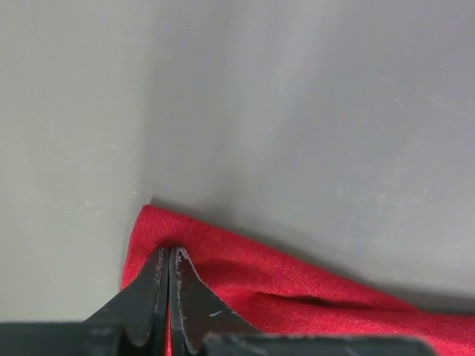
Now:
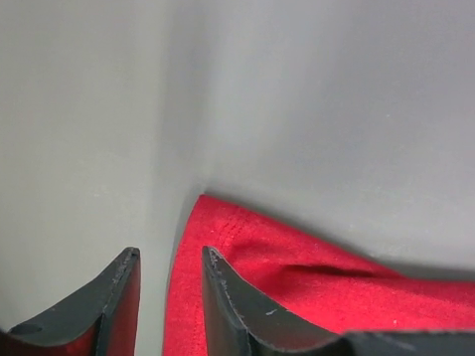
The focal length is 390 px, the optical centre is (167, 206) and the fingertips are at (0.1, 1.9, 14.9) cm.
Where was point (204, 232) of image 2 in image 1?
[150, 248]
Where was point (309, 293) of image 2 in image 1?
[286, 327]
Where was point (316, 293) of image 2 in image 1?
[295, 328]
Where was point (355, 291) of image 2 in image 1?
[345, 329]
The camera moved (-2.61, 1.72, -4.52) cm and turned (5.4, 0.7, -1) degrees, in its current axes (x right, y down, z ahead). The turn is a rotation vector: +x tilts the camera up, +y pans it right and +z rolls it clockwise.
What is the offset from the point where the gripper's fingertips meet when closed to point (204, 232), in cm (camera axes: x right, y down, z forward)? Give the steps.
Same point in image 1: (150, 248)
Lens distortion: small
Corrected for the turn = (150, 248) rotated by (-5.4, -0.7, 1) degrees = (144, 285)
Parallax in x = 144 - 204 = -60 px
Pixels from centre = 144 - 167 = -23 px
Depth = (focal length × move right - pixels from centre × move ahead) / parallax = (390 × (-2.61) - (-23) × (-4.52)) / (-60) = (-1017.9 - 103.96) / (-60) = -1121.86 / (-60) = 18.7 cm
Right of the camera = (x - centre x) × depth / focal length = (204 - 167) × 18.7 / 390 = 1.8 cm
Down from the camera = (y - centre y) × depth / focal length = (232 - 206) × 18.7 / 390 = 1.2 cm
From the fingertips = (right, down, depth) - fingertips = (1.8, 1.2, 18.7) - (0.1, 1.9, 14.9) = (1.7, -0.7, 3.8) cm
Between the fingers? no
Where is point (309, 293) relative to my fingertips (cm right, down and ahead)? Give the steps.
Same point in image 1: (286, 327)
Lens distortion: small
Corrected for the turn = (286, 327) rotated by (-5.4, -0.7, 1) degrees = (282, 370)
Parallax in y = 370 - 293 = 77 px
Pixels from centre = 370 - 206 = 164 px
Depth = (focal length × move down - pixels from centre × move ahead) / parallax = (390 × 1.72 - 164 × (-4.52)) / 77 = (670.8 - (-741.28)) / 77 = 1412.08 / 77 = 18.3 cm
Right of the camera = (x - centre x) × depth / focal length = (309 - 167) × 18.3 / 390 = 6.7 cm
Down from the camera = (y - centre y) × depth / focal length = (293 - 206) × 18.3 / 390 = 4.1 cm
From the fingertips = (right, down, depth) - fingertips = (6.7, 4.1, 18.3) - (0.1, 1.9, 14.9) = (6.6, 2.2, 3.4) cm
Between the fingers? no
